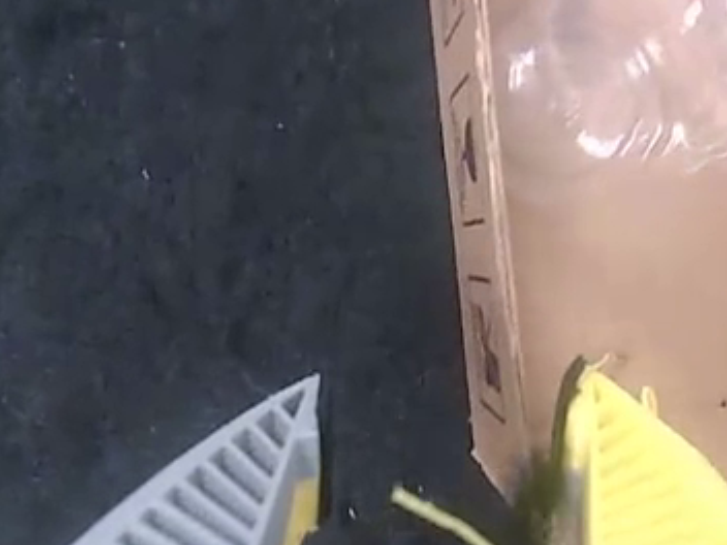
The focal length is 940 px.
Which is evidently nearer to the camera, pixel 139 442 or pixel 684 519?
pixel 684 519

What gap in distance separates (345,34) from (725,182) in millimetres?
80

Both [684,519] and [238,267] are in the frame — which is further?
[238,267]

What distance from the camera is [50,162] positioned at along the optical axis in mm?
175

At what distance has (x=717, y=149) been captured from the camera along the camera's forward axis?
18.3cm

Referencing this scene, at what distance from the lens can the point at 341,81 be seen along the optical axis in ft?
0.584

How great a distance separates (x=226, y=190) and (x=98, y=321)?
0.109 feet

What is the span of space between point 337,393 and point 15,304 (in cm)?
6.0

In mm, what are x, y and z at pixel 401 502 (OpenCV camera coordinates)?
(7, 44, 179)

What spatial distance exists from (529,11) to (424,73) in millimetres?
24

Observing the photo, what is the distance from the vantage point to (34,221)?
0.175m

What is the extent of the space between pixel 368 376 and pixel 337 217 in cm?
3.1

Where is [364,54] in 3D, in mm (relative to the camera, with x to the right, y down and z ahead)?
(0, -41, 178)

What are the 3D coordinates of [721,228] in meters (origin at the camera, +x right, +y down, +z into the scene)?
(0.071, -0.009, 0.183)

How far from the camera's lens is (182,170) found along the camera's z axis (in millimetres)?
176

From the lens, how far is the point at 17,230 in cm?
17.4

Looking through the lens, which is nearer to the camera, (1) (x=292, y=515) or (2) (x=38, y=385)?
(1) (x=292, y=515)

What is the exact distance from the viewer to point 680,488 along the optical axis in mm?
104

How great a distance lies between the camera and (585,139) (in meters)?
0.181

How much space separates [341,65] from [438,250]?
0.040m

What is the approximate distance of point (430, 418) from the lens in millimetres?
179
